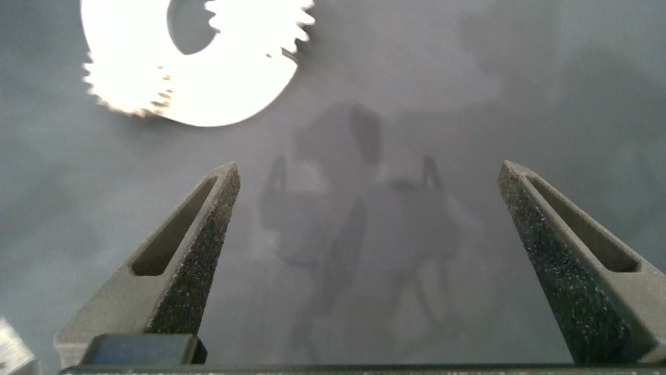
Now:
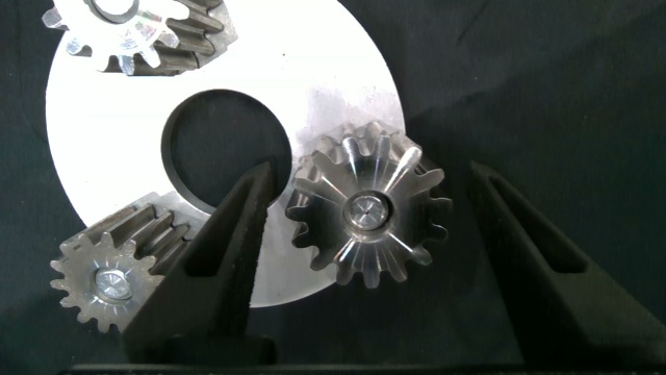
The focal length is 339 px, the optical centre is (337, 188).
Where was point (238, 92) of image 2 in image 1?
out of view
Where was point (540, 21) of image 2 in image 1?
out of view
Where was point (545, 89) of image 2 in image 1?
out of view
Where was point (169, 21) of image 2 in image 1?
out of view
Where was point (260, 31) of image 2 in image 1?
out of view
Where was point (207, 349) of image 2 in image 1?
on the gripper
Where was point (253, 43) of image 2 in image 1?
out of view
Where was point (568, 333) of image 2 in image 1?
on the gripper
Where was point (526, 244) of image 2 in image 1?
on the gripper
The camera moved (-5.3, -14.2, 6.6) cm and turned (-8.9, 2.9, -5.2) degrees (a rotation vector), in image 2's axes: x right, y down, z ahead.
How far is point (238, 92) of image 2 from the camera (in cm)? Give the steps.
Match in image 1: out of view, so can't triangulate
Depth by eye ≈ 12.4 cm
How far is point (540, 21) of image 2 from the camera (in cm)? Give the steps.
Match in image 1: out of view, so can't triangulate
Depth by eye ≈ 11.5 cm
